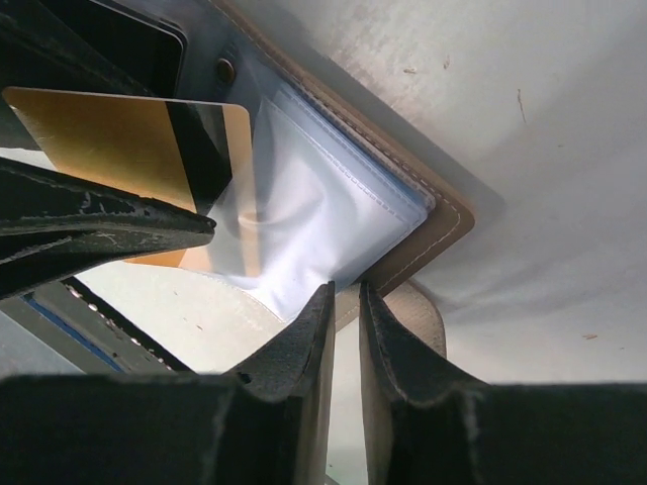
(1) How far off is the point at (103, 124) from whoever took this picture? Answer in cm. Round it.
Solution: 11
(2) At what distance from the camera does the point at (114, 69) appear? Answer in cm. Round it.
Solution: 11
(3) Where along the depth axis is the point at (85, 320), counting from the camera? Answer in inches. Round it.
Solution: 12
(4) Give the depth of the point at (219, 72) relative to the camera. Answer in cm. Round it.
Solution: 12
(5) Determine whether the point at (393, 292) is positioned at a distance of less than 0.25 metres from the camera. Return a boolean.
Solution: True
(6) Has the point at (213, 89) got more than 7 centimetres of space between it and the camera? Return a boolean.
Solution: True
